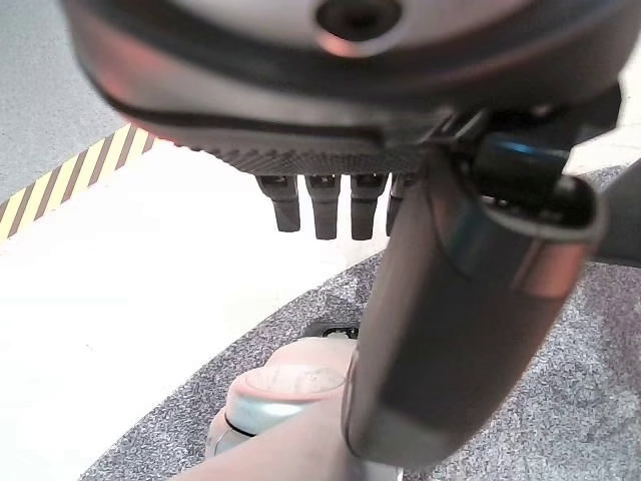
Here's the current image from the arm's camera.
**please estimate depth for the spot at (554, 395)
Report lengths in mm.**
Its depth is about 465 millimeters.

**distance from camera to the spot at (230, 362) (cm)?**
It's about 50.4 centimeters away.

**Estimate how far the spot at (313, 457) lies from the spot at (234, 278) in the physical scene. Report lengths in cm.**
44.8 centimeters

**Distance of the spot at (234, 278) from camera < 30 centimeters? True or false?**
False.

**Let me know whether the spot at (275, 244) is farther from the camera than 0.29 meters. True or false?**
True.

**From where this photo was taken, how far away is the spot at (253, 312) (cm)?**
Its depth is about 52.0 centimeters.

